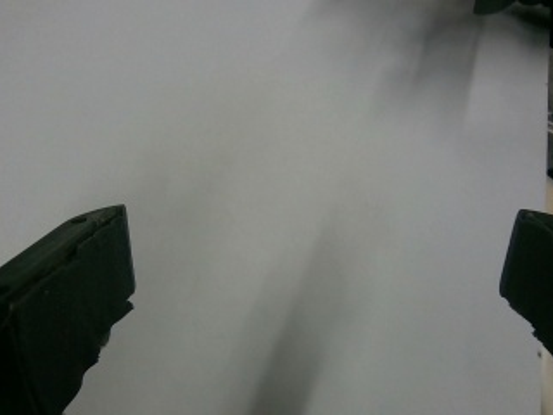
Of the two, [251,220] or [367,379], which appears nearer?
[367,379]

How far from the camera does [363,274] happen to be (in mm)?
183

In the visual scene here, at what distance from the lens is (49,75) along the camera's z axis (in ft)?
0.686

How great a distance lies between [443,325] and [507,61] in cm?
21.8

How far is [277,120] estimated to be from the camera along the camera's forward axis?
219mm

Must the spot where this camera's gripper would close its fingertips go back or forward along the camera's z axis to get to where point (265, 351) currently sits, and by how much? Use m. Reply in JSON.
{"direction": "forward", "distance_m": 0.046}

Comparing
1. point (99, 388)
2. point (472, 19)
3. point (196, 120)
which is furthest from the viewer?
point (472, 19)

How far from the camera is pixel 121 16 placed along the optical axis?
0.239m

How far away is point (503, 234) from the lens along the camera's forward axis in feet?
0.681

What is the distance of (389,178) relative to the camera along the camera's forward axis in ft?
0.695

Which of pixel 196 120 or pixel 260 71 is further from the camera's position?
pixel 260 71

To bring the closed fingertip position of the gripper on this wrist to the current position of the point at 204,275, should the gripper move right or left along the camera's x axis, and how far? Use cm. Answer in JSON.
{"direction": "left", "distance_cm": 4.4}

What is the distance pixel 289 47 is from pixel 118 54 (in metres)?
0.107

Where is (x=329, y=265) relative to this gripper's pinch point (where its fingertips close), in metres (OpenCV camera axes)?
(0.014, 0.021, 0.069)

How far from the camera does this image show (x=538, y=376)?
6.86 inches

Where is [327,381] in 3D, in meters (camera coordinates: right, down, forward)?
(0.022, 0.074, 0.158)

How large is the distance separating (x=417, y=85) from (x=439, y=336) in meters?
0.164

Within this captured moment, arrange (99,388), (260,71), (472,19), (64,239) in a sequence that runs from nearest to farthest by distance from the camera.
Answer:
(64,239) < (99,388) < (260,71) < (472,19)

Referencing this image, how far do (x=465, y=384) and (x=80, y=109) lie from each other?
0.235 meters

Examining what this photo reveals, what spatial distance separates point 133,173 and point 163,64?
0.257 ft

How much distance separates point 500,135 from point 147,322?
238 millimetres

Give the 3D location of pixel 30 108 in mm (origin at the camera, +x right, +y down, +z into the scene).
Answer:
(-129, -52, 197)

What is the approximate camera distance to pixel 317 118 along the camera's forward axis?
0.224 m

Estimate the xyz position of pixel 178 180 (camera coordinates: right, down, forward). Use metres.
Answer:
(-0.049, -0.014, 0.191)

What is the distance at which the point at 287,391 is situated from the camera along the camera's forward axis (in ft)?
0.505

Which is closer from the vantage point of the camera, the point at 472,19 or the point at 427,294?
the point at 427,294

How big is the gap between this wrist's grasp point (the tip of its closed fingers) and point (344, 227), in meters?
0.084
